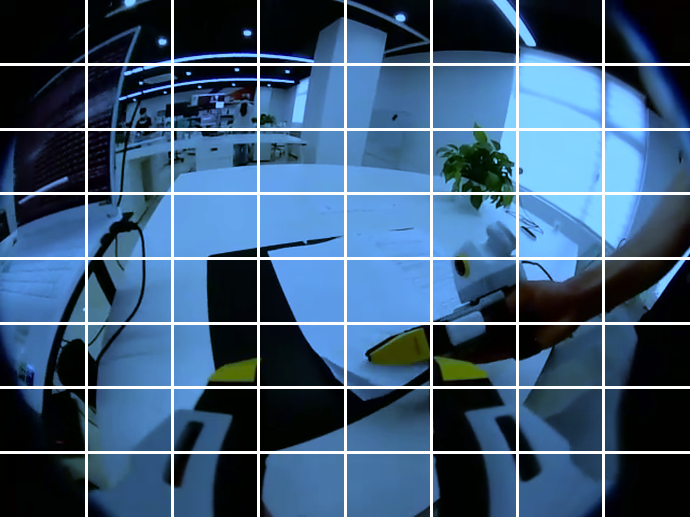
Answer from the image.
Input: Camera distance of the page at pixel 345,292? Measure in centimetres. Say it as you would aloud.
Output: thirty-three centimetres
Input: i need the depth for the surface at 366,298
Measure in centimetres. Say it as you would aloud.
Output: thirty-two centimetres
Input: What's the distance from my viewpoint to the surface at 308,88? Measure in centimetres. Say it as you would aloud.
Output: two hundred fifty-one centimetres
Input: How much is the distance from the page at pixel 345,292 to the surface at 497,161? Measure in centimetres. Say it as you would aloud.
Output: ninety-two centimetres
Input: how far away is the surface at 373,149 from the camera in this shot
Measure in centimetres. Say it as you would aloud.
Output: three hundred forty-six centimetres
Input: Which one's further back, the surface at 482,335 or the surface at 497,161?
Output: the surface at 497,161
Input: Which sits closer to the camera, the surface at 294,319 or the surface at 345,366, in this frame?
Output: the surface at 345,366
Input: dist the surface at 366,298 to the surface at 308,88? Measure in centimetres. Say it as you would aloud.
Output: three hundred thirty-three centimetres
